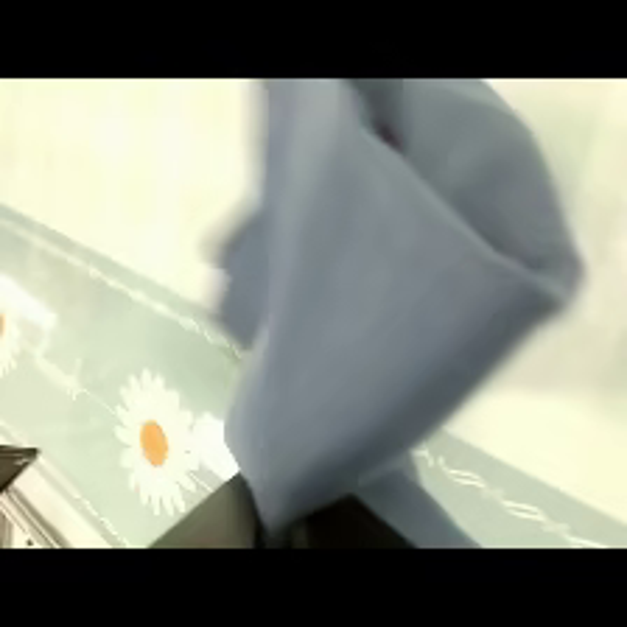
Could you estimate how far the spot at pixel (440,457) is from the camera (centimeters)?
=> 36.6 cm.
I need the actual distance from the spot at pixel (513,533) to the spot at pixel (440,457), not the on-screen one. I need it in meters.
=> Looks like 0.054 m.
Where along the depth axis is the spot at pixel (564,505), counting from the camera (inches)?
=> Roughly 12.6 in from the viewpoint.
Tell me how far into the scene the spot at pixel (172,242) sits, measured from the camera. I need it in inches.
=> 20.2 in.
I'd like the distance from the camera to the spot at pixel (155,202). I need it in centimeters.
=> The spot at pixel (155,202) sits about 52.1 cm away.
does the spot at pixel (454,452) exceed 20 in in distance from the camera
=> No.
